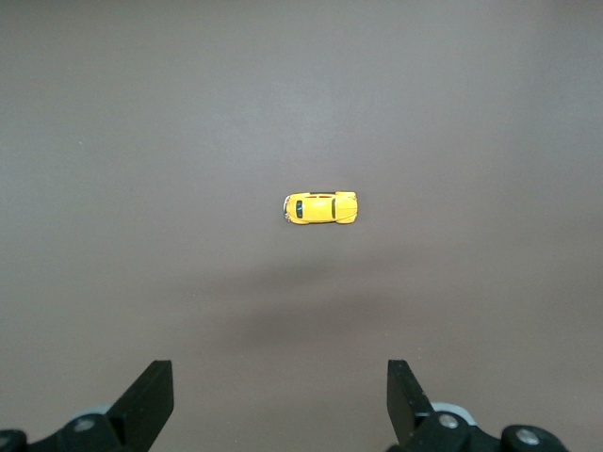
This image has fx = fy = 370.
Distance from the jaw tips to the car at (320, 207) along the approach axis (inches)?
Still 15 in.
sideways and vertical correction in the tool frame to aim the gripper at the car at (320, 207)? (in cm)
It's 3 cm to the right and 6 cm up in the gripper's frame.
